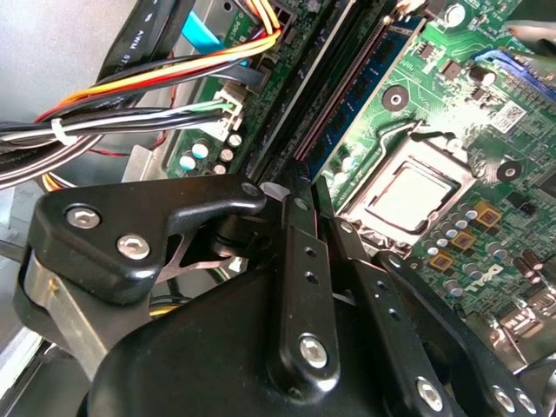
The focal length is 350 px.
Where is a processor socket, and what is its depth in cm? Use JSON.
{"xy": [420, 182], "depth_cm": 17.6}
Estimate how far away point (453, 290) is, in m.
0.214
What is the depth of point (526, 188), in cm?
18.1
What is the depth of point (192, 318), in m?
0.069
